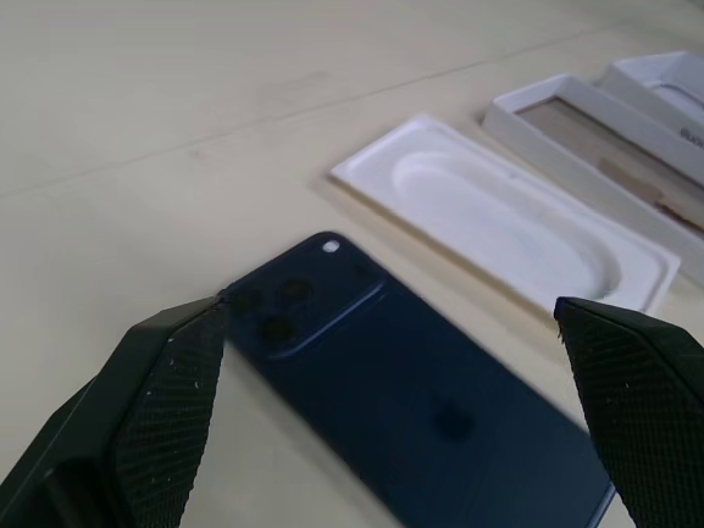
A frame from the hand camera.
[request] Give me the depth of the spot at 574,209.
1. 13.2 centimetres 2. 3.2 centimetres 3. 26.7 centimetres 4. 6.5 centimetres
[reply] 3
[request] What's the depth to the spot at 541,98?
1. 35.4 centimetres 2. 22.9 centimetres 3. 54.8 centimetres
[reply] 1
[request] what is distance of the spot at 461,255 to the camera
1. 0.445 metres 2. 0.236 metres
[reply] 2
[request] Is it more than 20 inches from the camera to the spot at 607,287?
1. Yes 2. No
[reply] 2
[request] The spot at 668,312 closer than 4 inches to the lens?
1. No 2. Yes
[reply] 1
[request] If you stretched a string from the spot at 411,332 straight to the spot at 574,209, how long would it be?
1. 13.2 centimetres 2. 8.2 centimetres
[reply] 1
